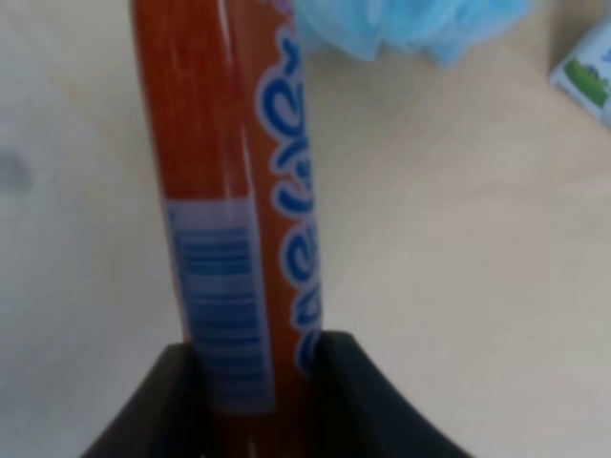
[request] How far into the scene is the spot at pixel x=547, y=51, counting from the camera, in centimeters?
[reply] Approximately 29.6 cm
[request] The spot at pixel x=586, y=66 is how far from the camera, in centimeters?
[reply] Approximately 27.1 cm
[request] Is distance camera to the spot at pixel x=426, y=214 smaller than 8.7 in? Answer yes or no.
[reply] No
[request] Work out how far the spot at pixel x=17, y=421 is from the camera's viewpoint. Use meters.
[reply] Approximately 0.292 m
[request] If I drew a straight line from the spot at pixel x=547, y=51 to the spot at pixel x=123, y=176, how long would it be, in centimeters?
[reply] Approximately 22.2 cm
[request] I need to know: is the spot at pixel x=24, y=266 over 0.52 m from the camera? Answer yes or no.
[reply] No
